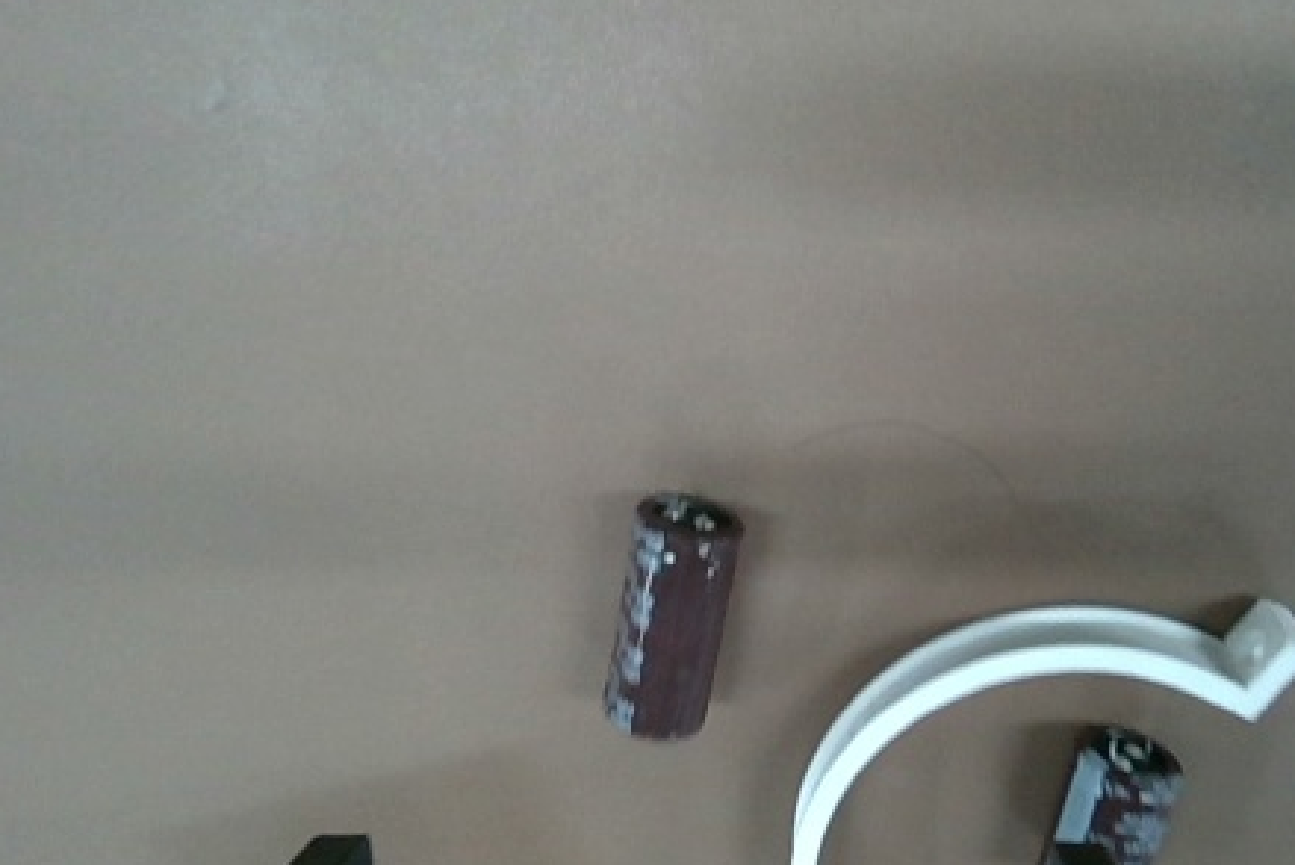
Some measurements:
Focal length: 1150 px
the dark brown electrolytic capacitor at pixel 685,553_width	2.7 cm
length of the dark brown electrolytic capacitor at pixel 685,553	6.5 cm
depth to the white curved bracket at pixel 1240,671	30.9 cm
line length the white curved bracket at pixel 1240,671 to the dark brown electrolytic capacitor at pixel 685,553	15.3 cm
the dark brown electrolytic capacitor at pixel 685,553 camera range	29.5 cm
